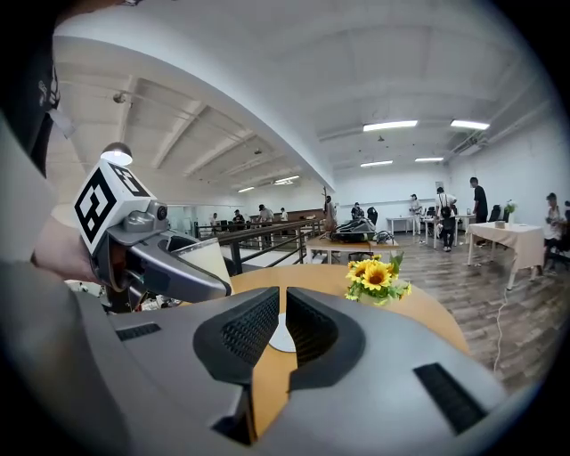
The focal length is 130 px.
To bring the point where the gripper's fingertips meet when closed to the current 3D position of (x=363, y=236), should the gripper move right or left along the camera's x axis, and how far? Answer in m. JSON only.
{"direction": "right", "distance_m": 0.830}

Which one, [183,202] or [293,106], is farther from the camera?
[183,202]

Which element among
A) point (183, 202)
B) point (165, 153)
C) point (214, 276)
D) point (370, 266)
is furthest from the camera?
point (183, 202)

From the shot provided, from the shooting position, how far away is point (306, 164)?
2.68m

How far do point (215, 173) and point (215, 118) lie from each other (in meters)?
3.32

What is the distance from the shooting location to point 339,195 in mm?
5876

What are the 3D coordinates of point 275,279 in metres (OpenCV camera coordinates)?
(-0.041, 0.298, 0.702)

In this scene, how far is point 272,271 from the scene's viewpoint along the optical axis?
2.693 feet

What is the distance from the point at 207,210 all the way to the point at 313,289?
688.2cm

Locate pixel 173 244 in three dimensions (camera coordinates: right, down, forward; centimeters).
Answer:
(-14.0, 2.6, 14.3)

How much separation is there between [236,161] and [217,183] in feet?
7.42

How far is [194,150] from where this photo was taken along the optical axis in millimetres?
3833

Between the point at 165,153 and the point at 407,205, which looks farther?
the point at 407,205

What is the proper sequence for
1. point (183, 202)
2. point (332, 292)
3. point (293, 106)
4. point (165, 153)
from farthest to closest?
point (183, 202) → point (165, 153) → point (293, 106) → point (332, 292)

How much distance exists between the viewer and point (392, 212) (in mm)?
5036

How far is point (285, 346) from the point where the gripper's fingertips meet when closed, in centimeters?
30.0

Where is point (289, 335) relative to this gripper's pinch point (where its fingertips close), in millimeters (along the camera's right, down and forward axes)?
(23, 252, 203)

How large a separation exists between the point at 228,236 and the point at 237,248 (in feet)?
0.41

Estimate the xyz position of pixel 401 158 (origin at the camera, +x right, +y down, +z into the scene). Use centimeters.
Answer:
(520.8, -293.4, 446.0)

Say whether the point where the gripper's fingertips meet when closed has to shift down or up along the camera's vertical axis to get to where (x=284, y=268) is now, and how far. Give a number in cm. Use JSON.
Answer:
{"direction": "down", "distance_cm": 23.4}

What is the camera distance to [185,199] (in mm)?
5594

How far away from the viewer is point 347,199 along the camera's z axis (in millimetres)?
5766

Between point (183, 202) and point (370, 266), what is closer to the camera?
point (370, 266)

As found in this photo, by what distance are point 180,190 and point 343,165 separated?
7613 mm

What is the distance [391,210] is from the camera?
5043 millimetres

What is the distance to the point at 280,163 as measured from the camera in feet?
17.16

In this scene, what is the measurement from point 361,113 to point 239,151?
153.58 inches
